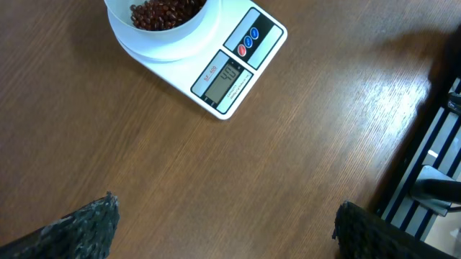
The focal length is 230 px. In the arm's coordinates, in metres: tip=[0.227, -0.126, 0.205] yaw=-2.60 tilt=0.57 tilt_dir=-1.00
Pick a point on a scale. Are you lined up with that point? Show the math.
Scale: pixel (212, 62)
Spot straight below the gripper: (233, 174)
Gap right in the picture ≈ -0.029 m
Gap up in the picture ≈ 0.144 m
Picture right, in the arm's axes = (cos(yaw), sin(yaw)) = (cos(-2.60), sin(-2.60)) = (-0.857, -0.516)
Picture up, in the arm's axes = (-sin(yaw), cos(yaw)) = (0.516, -0.857)
Move = gap right * picture right + gap up * picture up = -0.029 * (-0.857, -0.516) + 0.144 * (0.516, -0.857) = (0.099, -0.108) m
Target = tip + move = (0.227, -0.126) + (0.099, -0.108) = (0.326, -0.234) m
Length of the move = sqrt(0.099^2 + (-0.108)^2) = 0.147 m
Lined up (within 0.02 m)? 0.147 >= 0.02, so no
